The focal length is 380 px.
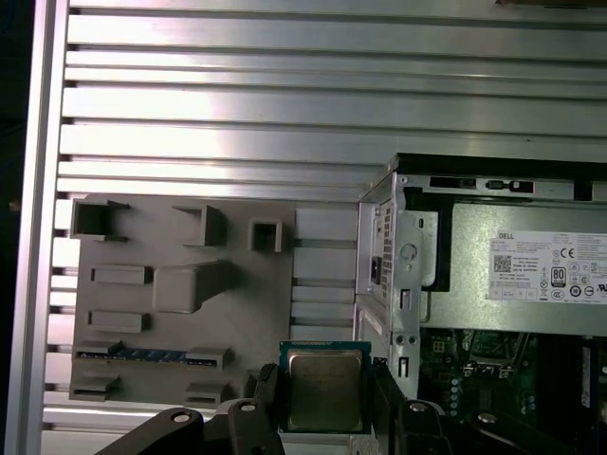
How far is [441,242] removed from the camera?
21.4 cm

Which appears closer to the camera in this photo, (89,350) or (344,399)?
(344,399)

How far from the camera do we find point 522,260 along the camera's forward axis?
0.735ft

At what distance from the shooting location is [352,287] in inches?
15.13

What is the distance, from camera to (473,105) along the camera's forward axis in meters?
0.389

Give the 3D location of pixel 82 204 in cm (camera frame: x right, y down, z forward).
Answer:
(-20.9, -2.6, 35.1)

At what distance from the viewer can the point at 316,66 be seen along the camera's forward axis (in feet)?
1.291

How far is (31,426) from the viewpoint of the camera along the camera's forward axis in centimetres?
38.3

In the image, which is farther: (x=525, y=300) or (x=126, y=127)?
(x=126, y=127)

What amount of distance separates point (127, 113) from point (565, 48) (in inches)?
18.38

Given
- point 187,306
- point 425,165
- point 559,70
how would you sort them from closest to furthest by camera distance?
1. point 425,165
2. point 187,306
3. point 559,70

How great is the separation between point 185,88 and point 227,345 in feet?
0.890

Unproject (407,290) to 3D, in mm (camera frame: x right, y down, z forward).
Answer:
(59, 33, 212)

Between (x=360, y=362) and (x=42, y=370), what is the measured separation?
0.390 m

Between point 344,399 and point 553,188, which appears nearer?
point 344,399

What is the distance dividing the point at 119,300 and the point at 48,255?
0.093 m

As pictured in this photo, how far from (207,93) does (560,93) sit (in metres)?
0.370

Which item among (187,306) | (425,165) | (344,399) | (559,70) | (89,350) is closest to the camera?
(344,399)

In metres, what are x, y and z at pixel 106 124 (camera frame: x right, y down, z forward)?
(-0.210, -0.114, 0.396)

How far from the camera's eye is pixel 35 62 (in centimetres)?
39.8

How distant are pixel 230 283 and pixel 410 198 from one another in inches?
8.80

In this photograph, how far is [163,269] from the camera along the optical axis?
241 millimetres

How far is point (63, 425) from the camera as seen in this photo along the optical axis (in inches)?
15.04
